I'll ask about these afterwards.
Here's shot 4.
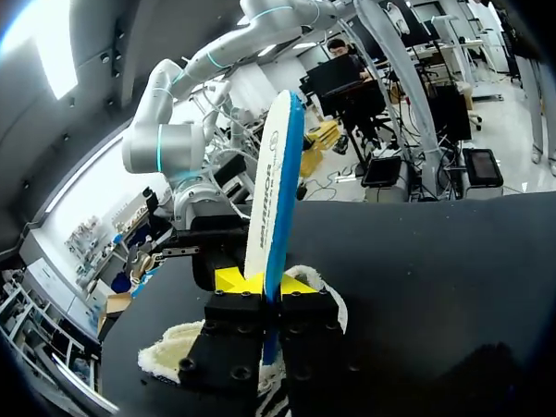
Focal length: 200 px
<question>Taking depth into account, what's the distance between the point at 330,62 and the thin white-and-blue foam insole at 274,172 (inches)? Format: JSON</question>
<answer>{"answer_in": 56.8}</answer>
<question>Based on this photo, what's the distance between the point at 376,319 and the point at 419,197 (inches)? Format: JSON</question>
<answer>{"answer_in": 41.6}</answer>
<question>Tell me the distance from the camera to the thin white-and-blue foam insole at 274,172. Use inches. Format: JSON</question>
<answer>{"answer_in": 3.7}</answer>
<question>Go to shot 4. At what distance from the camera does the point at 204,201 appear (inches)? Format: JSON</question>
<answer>{"answer_in": 10.6}</answer>
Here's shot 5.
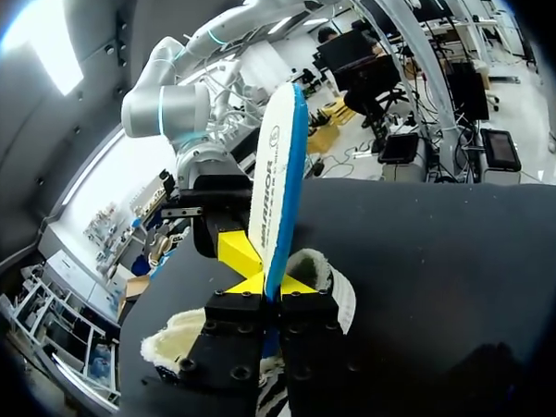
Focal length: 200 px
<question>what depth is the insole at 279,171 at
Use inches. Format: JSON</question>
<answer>{"answer_in": 3.5}</answer>
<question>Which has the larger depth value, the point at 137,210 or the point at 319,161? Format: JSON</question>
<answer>{"answer": "point at 137,210"}</answer>
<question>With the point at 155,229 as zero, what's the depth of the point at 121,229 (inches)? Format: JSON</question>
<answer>{"answer_in": 86.7}</answer>
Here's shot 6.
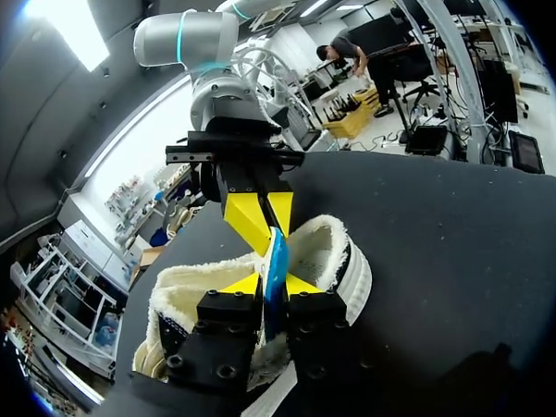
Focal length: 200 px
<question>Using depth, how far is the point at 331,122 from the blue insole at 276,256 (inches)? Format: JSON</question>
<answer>{"answer_in": 88.1}</answer>
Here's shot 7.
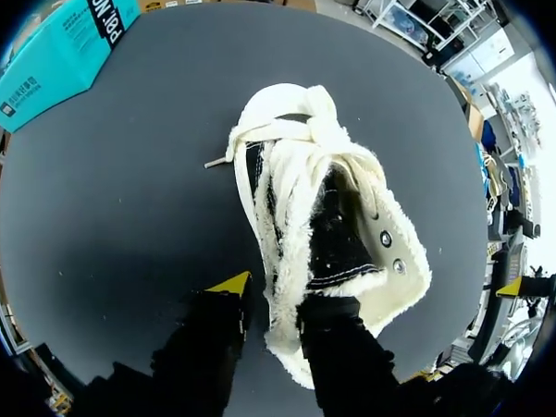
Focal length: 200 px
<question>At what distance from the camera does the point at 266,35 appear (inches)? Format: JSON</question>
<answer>{"answer_in": 7.7}</answer>
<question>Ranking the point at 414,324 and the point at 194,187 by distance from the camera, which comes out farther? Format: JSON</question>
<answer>{"answer": "point at 414,324"}</answer>
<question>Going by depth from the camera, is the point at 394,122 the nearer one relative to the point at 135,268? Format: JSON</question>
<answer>{"answer": false}</answer>
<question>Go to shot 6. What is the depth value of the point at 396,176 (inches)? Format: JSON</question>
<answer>{"answer_in": 7.3}</answer>
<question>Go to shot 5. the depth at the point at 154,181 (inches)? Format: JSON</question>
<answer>{"answer_in": 146.0}</answer>
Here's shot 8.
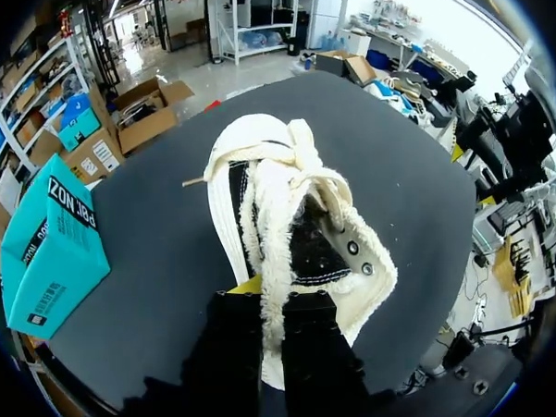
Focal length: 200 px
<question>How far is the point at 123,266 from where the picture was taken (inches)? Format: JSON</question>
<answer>{"answer_in": 9.4}</answer>
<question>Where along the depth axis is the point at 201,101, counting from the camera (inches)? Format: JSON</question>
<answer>{"answer_in": 69.0}</answer>
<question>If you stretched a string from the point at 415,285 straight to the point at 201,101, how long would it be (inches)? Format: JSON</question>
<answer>{"answer_in": 87.6}</answer>
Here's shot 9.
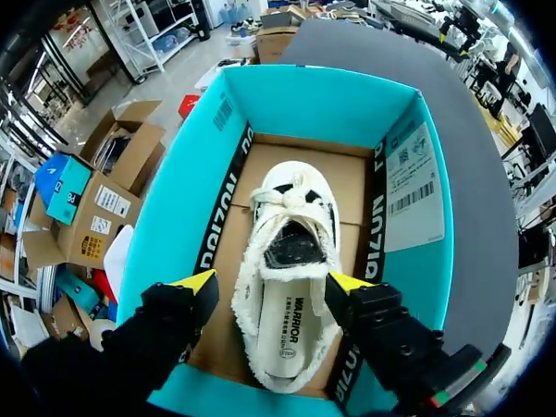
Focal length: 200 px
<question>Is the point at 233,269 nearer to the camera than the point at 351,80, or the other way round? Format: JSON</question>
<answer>{"answer": "point at 351,80"}</answer>
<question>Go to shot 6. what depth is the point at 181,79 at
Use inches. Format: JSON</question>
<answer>{"answer_in": 132.7}</answer>
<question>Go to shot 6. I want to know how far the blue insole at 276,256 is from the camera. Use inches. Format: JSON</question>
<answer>{"answer_in": 3.9}</answer>
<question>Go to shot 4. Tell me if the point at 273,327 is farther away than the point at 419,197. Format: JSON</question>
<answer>{"answer": false}</answer>
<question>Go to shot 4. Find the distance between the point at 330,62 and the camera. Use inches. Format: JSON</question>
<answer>{"answer_in": 41.7}</answer>
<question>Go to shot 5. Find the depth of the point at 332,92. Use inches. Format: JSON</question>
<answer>{"answer_in": 150.8}</answer>
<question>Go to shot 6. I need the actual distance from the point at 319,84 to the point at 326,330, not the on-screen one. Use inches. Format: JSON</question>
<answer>{"answer_in": 248.2}</answer>
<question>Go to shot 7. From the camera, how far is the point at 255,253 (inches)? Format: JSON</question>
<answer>{"answer_in": 6.3}</answer>
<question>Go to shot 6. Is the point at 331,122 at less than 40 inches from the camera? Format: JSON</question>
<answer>{"answer": false}</answer>
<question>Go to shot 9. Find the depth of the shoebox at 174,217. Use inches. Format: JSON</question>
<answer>{"answer_in": 5.7}</answer>
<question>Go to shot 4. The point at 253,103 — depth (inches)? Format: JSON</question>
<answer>{"answer_in": 211.8}</answer>
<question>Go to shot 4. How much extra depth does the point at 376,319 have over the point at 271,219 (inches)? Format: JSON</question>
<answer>{"answer_in": 1.5}</answer>
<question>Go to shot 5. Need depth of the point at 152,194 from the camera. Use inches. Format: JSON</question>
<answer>{"answer_in": 147.1}</answer>
